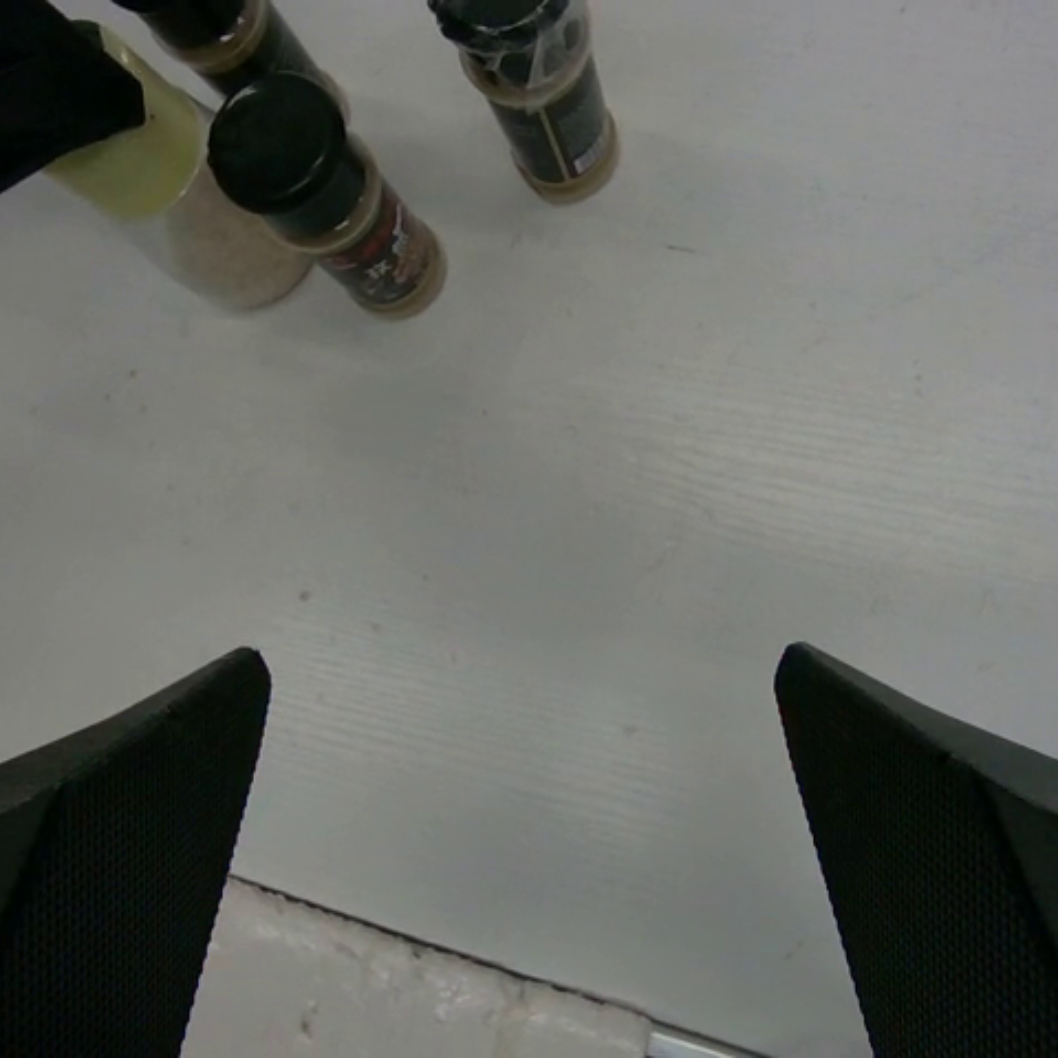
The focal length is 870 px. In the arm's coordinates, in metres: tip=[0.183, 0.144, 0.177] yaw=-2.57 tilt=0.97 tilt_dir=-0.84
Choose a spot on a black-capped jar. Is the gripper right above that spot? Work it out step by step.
Black-capped jar: at (285, 159)
Spot straight below the gripper: (632, 627)
Gap right in the image ≈ -0.081 m
Gap up in the image ≈ 0.128 m
Image right, in the arm's axes = (cos(yaw), sin(yaw)) = (cos(-2.57), sin(-2.57)) = (-0.841, -0.541)
Image up, in the arm's axes = (-sin(yaw), cos(yaw)) = (0.541, -0.841)
Move = gap right * image right + gap up * image up = -0.081 * (-0.841, -0.541) + 0.128 * (0.541, -0.841) = (0.137, -0.064) m
Target = tip + move = (0.183, 0.144) + (0.137, -0.064) = (0.320, 0.080) m
Length of the move = sqrt(0.137^2 + (-0.064)^2) = 0.151 m
Lined up (within 0.02 m)? 0.151 >= 0.02, so no
